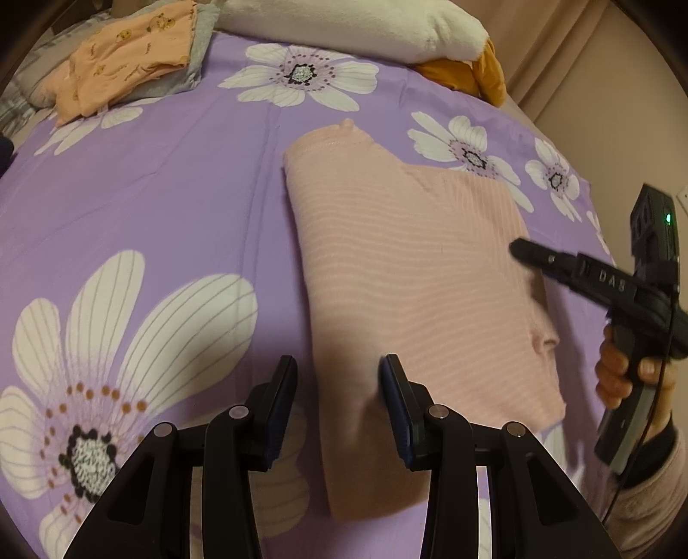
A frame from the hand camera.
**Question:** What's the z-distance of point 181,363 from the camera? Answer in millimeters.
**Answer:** 114mm

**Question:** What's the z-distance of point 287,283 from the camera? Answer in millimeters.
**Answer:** 152mm

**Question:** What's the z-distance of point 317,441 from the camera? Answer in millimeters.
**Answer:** 116mm

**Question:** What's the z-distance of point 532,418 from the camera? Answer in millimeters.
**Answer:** 128mm

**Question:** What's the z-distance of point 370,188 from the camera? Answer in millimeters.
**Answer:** 158mm

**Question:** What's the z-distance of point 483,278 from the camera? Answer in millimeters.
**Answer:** 164mm

